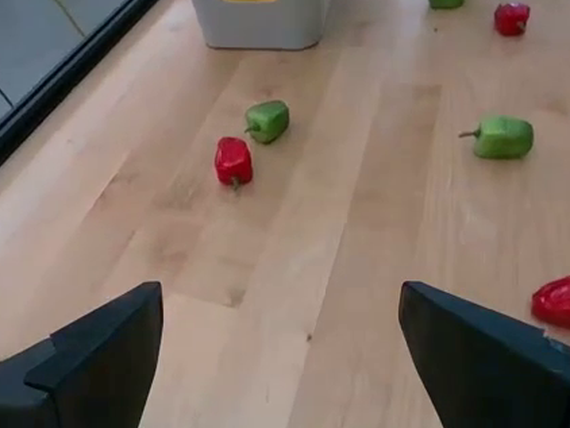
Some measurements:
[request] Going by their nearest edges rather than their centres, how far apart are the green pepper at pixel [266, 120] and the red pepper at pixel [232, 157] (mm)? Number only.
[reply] 22
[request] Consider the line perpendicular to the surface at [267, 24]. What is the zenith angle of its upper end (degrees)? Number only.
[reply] 88
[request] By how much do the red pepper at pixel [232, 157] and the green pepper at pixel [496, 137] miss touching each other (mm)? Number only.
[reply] 152
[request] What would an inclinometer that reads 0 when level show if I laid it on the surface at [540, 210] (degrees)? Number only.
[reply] 0
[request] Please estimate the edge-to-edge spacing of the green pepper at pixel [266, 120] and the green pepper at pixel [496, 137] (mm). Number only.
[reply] 129
